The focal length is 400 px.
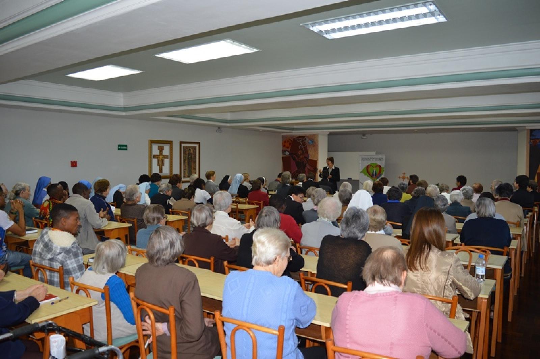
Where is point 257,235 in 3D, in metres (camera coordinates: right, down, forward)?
(-0.07, 0.30, 2.14)

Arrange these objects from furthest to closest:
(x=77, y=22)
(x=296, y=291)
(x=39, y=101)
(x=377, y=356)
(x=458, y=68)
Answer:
(x=39, y=101)
(x=458, y=68)
(x=77, y=22)
(x=296, y=291)
(x=377, y=356)

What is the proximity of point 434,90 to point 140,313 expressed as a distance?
4528 mm

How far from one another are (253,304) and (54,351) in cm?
88

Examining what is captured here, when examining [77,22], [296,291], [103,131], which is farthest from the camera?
[103,131]

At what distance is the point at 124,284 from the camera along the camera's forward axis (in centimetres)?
249

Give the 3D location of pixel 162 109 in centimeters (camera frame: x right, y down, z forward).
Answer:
(-212, -139, 783)

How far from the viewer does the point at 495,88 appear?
4922 millimetres

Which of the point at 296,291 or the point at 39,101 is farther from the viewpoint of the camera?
the point at 39,101

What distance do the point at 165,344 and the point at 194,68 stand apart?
444 centimetres

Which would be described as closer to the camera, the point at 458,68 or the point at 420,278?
the point at 420,278

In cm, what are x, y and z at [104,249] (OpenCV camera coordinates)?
(-105, 44, 252)

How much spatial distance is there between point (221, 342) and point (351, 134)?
14780 millimetres

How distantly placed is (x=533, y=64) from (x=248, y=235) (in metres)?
3.75

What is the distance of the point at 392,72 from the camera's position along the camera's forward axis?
5.16m

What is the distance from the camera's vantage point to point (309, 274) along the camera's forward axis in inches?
126

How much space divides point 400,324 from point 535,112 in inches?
291

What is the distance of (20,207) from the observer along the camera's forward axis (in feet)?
14.0

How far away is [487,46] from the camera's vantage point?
4.51m

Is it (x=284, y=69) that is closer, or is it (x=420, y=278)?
(x=420, y=278)

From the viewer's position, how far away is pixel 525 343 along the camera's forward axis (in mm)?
3461

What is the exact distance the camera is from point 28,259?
4.04 meters

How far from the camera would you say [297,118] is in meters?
10.4
